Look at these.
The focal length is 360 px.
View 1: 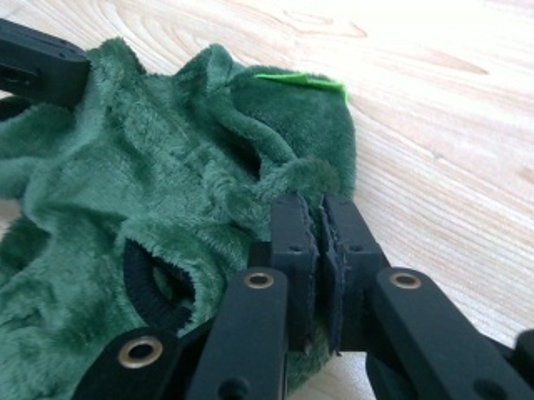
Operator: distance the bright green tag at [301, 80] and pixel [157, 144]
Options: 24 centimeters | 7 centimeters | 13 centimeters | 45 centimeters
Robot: 7 centimeters
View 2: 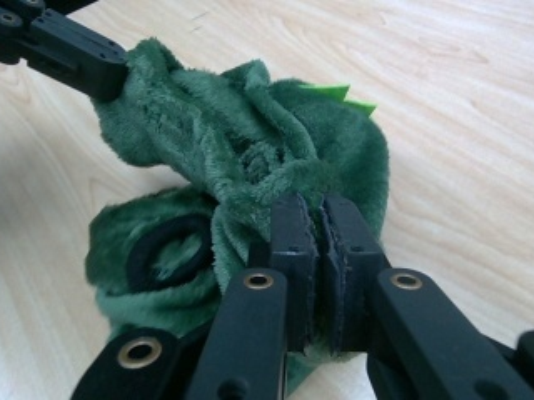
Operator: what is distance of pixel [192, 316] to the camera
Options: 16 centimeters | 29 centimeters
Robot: 16 centimeters
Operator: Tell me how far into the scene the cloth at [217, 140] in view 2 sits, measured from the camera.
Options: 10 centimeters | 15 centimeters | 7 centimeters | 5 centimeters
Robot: 15 centimeters
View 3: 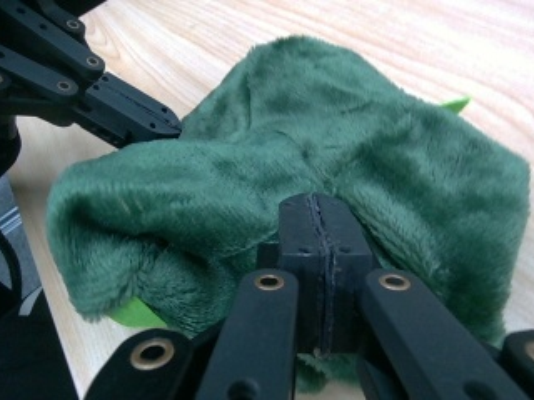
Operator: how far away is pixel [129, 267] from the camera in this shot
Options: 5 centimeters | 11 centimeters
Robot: 11 centimeters
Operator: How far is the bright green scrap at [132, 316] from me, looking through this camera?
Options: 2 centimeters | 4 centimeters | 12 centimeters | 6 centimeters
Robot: 12 centimeters
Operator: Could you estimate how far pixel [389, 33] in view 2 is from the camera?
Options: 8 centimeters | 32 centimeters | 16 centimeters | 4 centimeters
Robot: 32 centimeters
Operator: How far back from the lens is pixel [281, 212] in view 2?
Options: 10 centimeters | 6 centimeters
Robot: 10 centimeters
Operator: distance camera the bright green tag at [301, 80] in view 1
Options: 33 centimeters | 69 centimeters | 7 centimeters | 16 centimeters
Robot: 16 centimeters
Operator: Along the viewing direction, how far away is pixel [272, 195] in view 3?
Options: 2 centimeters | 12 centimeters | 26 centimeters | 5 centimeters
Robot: 12 centimeters
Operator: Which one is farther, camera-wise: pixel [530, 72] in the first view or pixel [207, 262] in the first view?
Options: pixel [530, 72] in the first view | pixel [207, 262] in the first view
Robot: pixel [530, 72] in the first view
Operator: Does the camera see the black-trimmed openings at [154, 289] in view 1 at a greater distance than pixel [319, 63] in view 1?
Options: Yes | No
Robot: No
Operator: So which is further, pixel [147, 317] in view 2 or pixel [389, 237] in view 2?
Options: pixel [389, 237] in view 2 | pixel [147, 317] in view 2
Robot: pixel [389, 237] in view 2
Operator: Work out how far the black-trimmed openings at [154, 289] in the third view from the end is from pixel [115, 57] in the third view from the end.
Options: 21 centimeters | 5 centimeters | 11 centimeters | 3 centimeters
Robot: 11 centimeters
